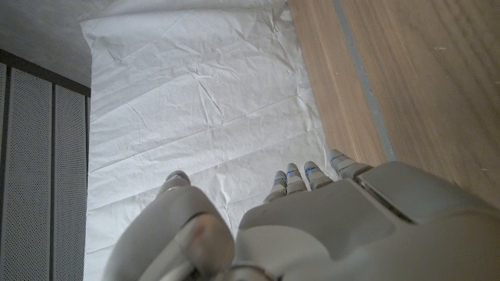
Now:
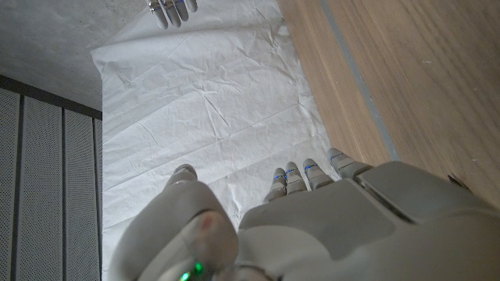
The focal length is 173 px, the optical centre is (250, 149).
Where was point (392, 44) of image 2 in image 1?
[401, 27]
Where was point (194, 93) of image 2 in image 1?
[188, 76]
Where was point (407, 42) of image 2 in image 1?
[419, 24]
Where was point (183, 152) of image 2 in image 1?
[172, 138]
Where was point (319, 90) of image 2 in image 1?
[318, 81]
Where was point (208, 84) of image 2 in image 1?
[203, 68]
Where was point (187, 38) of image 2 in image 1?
[183, 16]
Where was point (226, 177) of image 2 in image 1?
[215, 167]
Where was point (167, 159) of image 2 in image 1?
[156, 144]
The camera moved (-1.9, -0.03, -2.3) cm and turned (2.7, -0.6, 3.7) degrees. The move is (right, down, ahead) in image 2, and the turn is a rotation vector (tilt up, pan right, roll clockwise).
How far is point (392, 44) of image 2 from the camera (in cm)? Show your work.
Match in image 1: (401, 27)
Lens distortion: small, but non-square pixels can throw off triangulation
Depth ≈ 17.9 cm
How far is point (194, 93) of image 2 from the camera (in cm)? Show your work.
Match in image 1: (188, 76)
Lens distortion: small, but non-square pixels can throw off triangulation
Depth ≈ 62.9 cm
